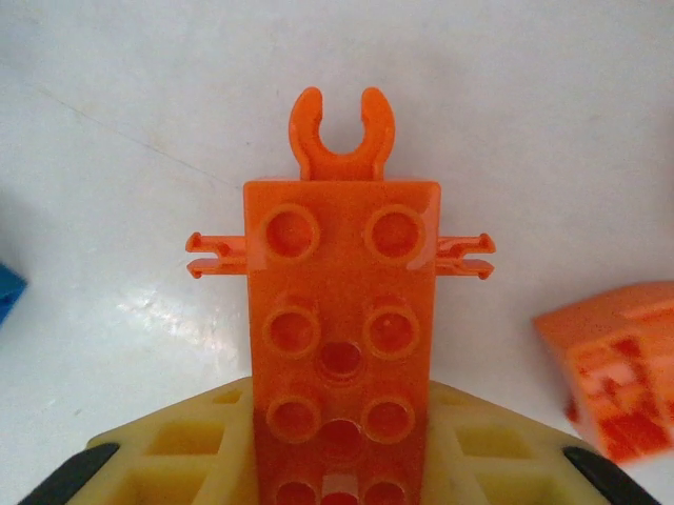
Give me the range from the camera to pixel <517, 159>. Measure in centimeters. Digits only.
9.6
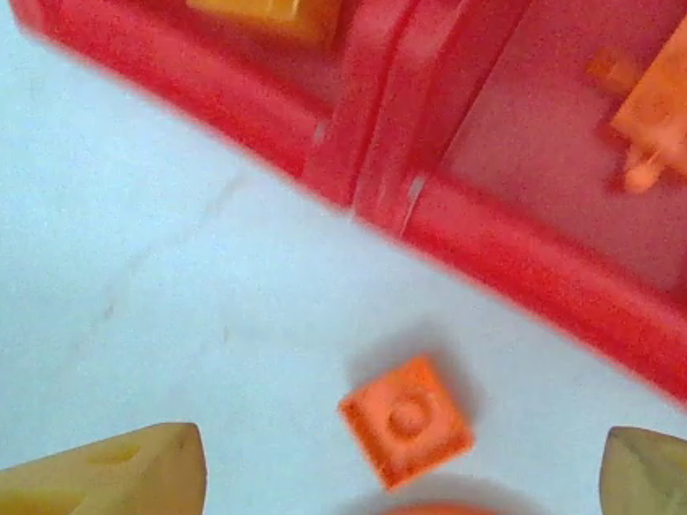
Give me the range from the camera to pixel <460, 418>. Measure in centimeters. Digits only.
19.3
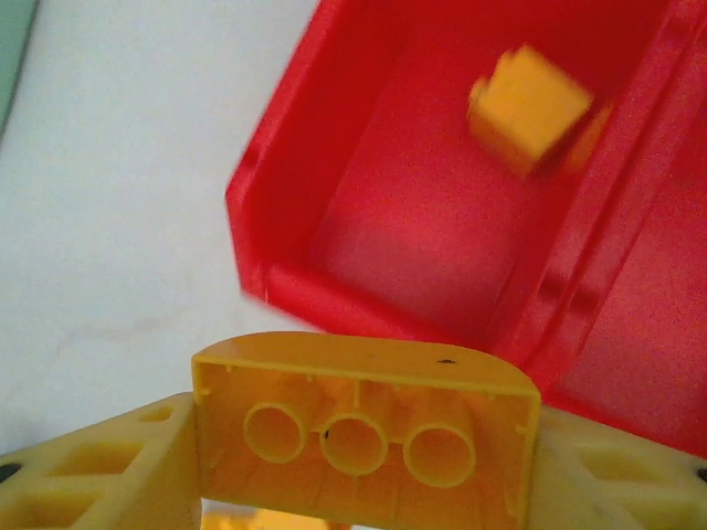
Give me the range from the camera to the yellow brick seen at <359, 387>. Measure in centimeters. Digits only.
8.1
